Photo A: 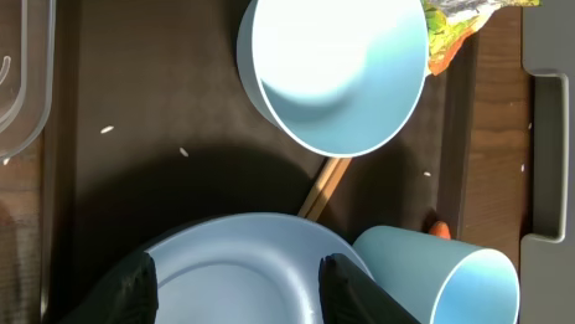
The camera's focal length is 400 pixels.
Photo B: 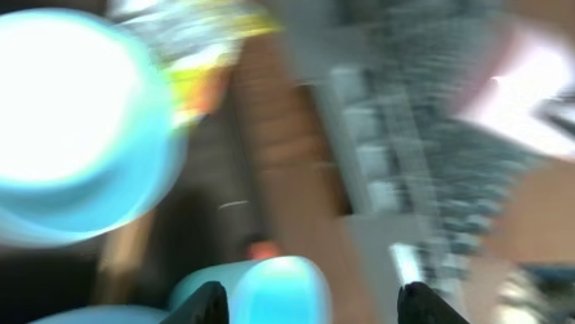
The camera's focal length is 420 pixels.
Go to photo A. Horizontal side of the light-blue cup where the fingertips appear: left
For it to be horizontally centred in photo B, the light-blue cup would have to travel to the right.
